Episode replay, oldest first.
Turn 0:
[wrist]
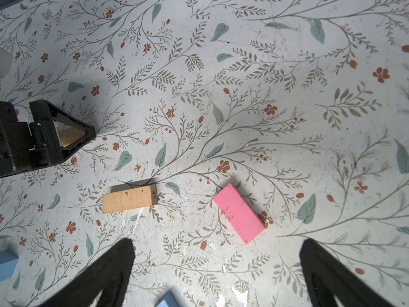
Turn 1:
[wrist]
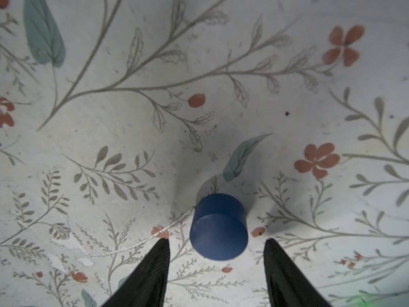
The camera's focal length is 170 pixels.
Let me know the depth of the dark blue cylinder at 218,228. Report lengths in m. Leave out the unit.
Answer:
0.084
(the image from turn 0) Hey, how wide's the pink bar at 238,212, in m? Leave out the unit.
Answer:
0.029
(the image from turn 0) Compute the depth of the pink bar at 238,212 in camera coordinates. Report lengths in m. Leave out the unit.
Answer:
0.197
